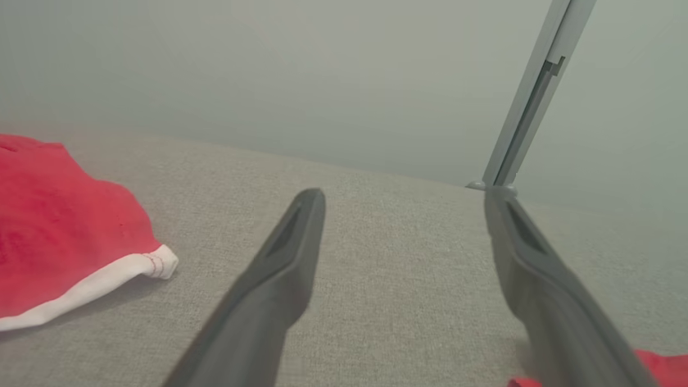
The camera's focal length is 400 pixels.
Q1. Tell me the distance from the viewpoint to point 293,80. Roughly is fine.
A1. From the viewpoint of this photo, point 293,80 is 65 cm away.

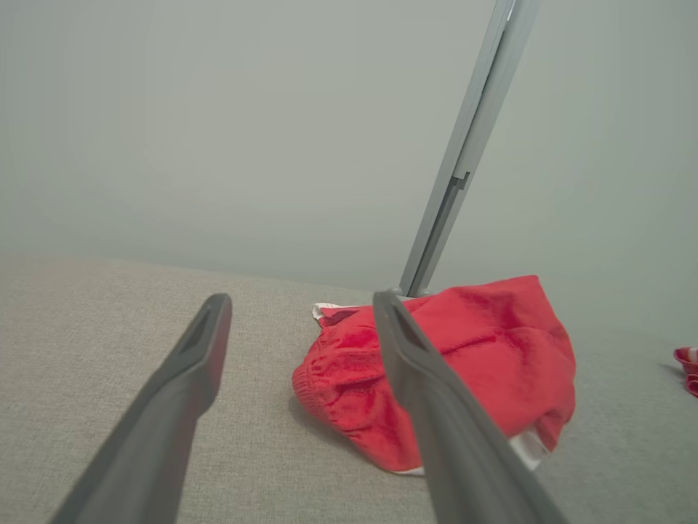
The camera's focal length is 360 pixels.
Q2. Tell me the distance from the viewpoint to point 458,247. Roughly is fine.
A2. From the viewpoint of this photo, point 458,247 is 79 cm away.

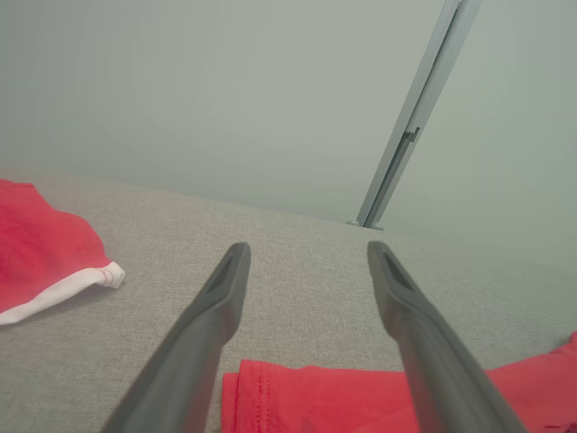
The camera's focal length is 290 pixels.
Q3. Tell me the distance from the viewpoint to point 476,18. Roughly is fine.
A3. From the viewpoint of this photo, point 476,18 is 57 cm away.

